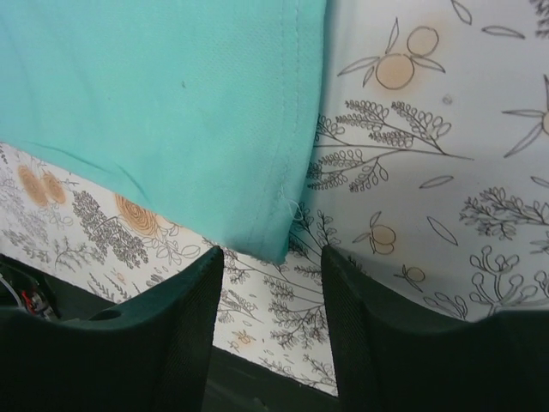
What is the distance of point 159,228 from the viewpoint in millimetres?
216

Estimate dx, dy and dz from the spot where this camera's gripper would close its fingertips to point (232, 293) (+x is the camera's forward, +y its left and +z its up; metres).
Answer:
(0.056, 0.025, -0.031)

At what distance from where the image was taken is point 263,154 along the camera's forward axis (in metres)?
0.144

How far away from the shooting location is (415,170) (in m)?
0.115

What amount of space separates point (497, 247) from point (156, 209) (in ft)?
0.570

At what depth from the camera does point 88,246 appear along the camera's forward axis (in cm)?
28.9

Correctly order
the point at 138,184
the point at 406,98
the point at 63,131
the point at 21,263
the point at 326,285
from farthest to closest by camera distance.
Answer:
the point at 21,263, the point at 63,131, the point at 138,184, the point at 326,285, the point at 406,98

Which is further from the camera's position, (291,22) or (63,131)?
(63,131)

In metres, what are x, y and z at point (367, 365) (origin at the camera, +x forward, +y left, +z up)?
(0.073, -0.020, -0.034)

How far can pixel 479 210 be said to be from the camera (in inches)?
4.30

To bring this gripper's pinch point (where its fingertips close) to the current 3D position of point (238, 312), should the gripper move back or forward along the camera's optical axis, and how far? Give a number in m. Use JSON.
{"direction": "forward", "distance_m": 0.061}

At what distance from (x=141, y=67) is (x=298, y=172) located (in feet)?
0.307

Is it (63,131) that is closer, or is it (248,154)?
(248,154)

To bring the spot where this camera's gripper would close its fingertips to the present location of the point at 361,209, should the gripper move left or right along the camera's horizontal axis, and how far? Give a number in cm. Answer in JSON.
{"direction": "right", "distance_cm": 3.5}

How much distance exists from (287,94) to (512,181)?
3.09 inches

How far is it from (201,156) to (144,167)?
1.85 inches

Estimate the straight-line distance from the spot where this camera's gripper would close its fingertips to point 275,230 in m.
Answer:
0.011

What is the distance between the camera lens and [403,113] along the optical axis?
0.356 feet

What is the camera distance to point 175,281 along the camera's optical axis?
0.101 meters

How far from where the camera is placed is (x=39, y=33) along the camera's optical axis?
19.1 centimetres

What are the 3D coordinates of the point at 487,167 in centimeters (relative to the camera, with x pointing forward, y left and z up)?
(10.3, -6.5, 1.3)

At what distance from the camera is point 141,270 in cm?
25.6

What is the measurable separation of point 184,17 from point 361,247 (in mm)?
118

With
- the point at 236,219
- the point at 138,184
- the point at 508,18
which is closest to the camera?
the point at 508,18

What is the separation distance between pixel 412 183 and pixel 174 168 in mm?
121

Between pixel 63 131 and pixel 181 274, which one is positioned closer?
pixel 181 274

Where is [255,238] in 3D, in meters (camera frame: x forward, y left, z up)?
(0.163, 0.009, -0.014)
